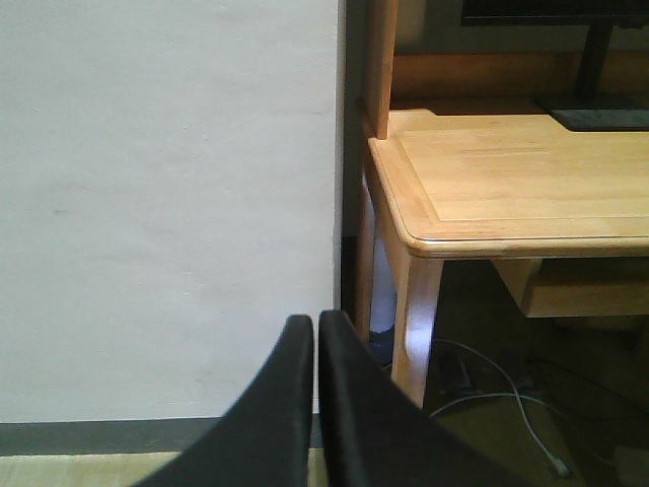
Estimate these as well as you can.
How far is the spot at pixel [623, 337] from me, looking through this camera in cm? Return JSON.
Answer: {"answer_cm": 144.5}
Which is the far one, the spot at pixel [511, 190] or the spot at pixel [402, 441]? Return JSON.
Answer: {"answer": "spot at pixel [511, 190]"}
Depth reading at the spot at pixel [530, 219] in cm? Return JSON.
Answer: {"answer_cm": 56.1}
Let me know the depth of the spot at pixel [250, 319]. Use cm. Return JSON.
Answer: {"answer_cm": 94.3}
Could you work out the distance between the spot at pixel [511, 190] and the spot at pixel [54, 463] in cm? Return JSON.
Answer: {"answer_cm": 105.2}
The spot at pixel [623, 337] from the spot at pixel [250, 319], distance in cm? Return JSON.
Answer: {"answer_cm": 112.2}
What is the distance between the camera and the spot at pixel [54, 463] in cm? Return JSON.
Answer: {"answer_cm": 106.2}
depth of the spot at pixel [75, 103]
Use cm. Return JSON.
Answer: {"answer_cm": 73.6}
